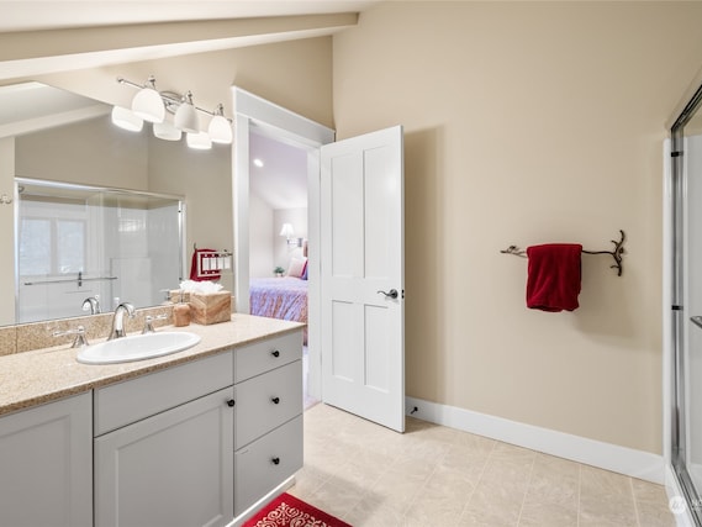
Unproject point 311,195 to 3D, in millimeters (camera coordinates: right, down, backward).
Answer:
(-319, -560, -2975)

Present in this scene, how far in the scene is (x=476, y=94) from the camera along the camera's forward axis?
2.33 metres

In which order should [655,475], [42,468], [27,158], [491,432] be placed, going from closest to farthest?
[42,468] → [27,158] → [655,475] → [491,432]

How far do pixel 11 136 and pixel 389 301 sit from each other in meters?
2.02

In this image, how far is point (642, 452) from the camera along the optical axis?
186cm

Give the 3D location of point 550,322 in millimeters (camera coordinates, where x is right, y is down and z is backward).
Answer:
(1214, 359, -2119)

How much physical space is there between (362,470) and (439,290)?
124 centimetres

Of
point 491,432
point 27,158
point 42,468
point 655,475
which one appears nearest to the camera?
point 42,468

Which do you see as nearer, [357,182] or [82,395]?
[82,395]

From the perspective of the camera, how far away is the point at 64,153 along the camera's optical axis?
1.59 metres

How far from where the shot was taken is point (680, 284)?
1713mm

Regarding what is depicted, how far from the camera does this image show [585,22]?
6.44 feet

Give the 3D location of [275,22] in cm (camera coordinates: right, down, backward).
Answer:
(-48, -156, -235)

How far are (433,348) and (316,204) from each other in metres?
1.45

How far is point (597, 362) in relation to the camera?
198 centimetres

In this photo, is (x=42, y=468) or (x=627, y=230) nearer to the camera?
(x=42, y=468)

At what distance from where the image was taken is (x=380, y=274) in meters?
2.52

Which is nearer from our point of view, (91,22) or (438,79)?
(91,22)

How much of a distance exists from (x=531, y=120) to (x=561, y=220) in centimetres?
64

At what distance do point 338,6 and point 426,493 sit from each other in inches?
127

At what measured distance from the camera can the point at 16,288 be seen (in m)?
1.45

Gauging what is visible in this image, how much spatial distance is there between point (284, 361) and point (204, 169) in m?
1.20

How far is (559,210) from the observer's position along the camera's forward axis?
6.78 feet
